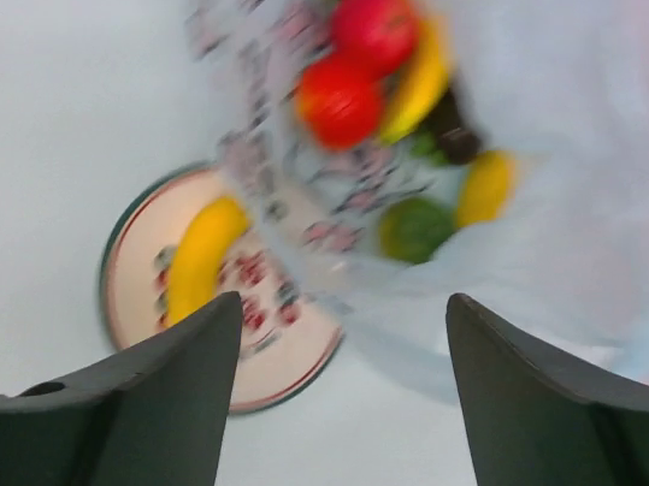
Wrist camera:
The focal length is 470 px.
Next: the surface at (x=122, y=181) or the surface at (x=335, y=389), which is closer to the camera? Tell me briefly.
The surface at (x=122, y=181), it seems.
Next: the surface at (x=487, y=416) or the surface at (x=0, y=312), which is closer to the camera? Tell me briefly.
The surface at (x=487, y=416), it seems.
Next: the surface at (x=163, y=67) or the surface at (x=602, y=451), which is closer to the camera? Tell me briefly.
The surface at (x=602, y=451), it seems.
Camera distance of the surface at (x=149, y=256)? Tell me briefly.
Somewhere near 342 mm.
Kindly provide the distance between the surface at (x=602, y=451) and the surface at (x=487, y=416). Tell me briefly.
I'd say 44 mm.
